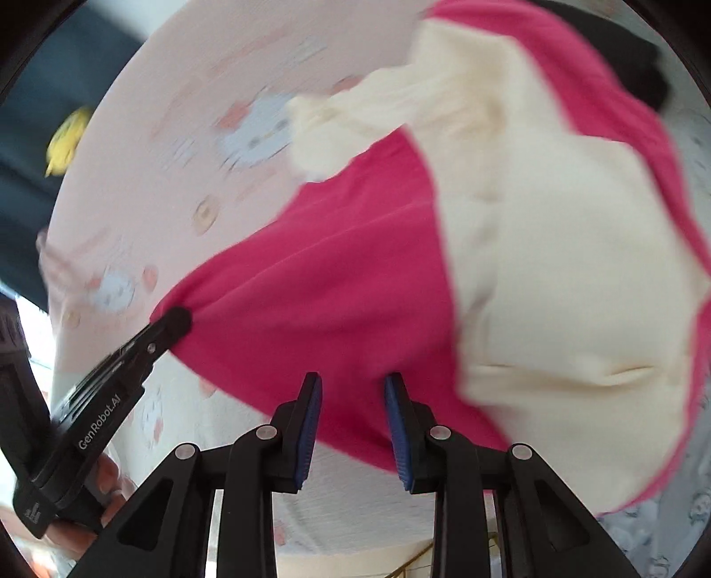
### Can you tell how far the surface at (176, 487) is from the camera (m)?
0.046

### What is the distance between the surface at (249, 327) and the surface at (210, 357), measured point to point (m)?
0.033

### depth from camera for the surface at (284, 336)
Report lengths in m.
0.140

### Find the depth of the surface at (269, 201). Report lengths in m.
0.278

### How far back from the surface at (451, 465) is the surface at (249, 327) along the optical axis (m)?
0.083

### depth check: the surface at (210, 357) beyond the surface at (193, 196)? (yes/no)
no

